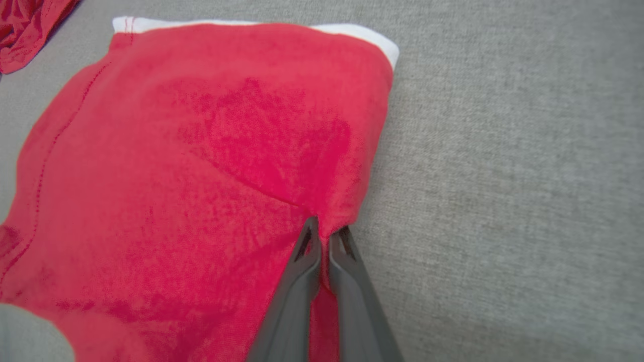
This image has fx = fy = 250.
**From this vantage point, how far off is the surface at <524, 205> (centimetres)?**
8.6 centimetres from the camera.

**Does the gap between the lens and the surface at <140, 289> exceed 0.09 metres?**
Yes

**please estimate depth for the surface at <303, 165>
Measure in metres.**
Around 0.107 metres.

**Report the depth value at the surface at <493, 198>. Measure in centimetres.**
It's about 8.9 centimetres away.

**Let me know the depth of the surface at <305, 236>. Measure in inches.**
About 3.4 inches.

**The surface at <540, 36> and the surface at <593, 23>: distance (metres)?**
approx 0.024 metres

